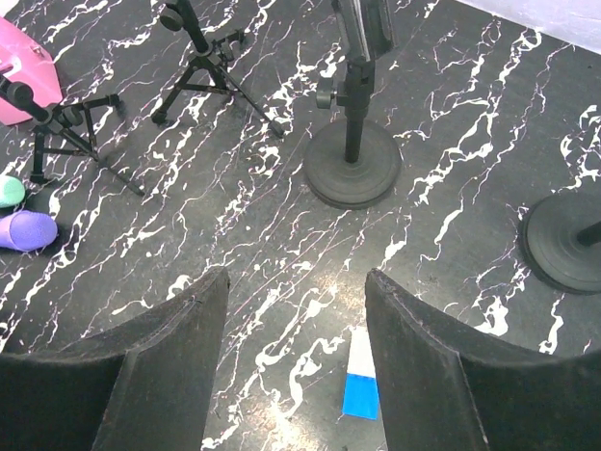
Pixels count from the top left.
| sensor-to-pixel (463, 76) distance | 476 mm. |
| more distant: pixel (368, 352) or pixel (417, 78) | Pixel (417, 78). |
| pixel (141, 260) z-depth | 457 mm. |
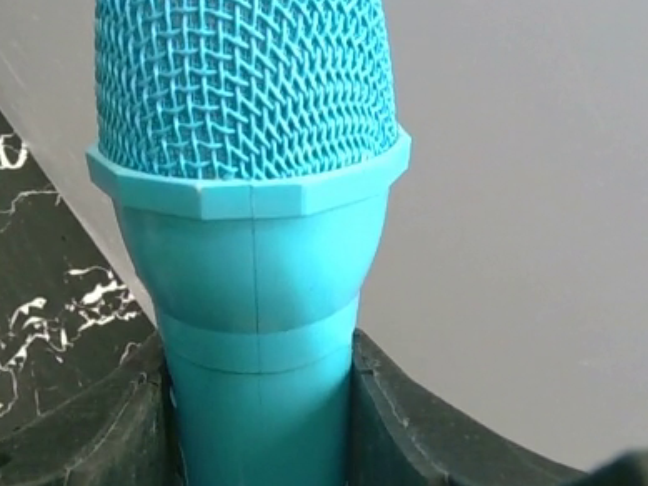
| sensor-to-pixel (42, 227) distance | 490 mm. |
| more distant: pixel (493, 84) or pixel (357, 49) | Pixel (493, 84). |
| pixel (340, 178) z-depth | 90 mm. |
